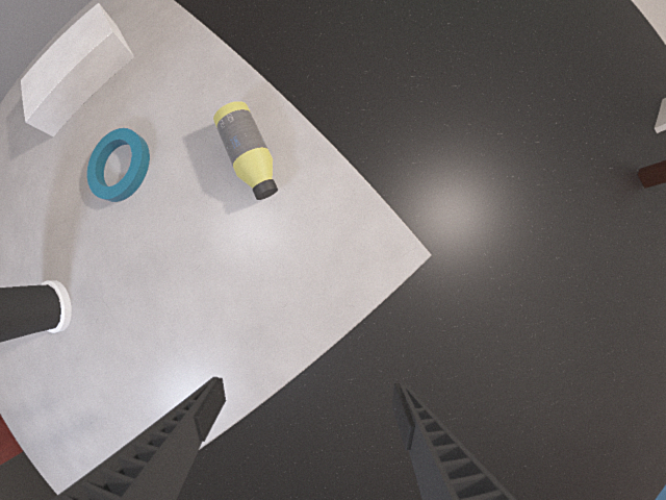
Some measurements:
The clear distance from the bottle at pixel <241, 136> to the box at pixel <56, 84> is 27.2 centimetres.
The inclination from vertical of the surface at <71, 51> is 90 deg.
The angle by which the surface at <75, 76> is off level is 90 deg.
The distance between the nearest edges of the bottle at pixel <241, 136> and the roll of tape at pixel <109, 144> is 12.0 centimetres.
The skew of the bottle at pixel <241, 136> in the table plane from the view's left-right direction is 64 deg.
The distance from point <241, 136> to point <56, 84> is 38.6 centimetres.
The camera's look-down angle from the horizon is 86 deg.
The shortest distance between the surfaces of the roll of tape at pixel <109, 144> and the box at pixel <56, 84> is 14.0 centimetres.
